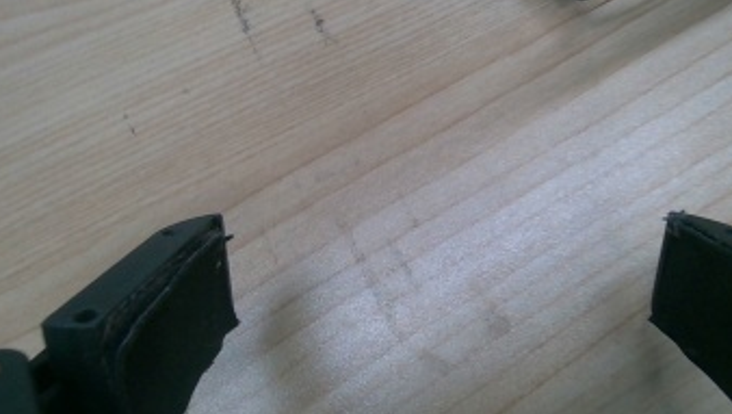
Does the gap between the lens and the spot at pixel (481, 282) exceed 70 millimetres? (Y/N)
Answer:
Y
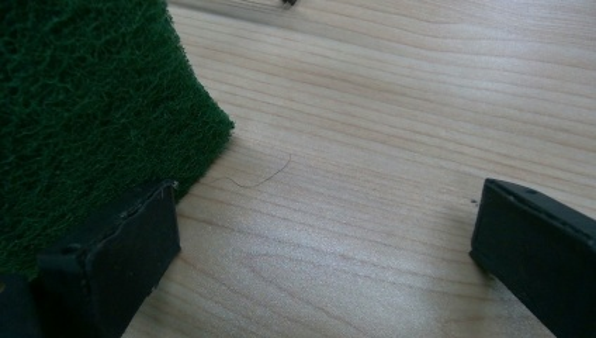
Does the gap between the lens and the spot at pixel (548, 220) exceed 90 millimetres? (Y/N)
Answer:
N
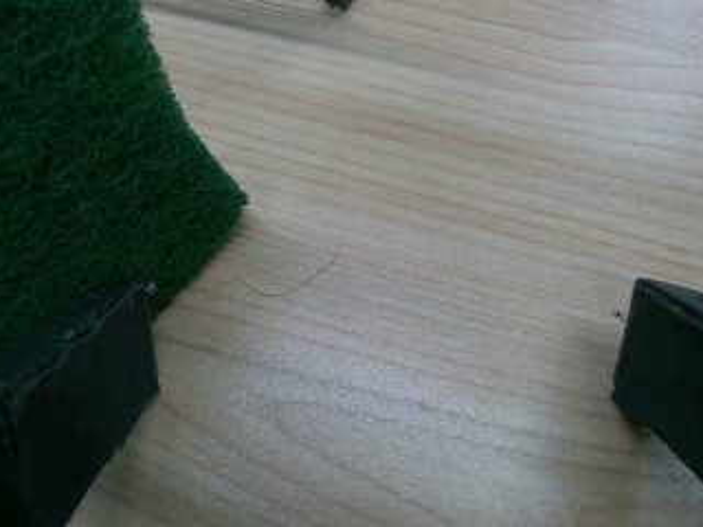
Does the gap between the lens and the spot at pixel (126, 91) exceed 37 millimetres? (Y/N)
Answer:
Y
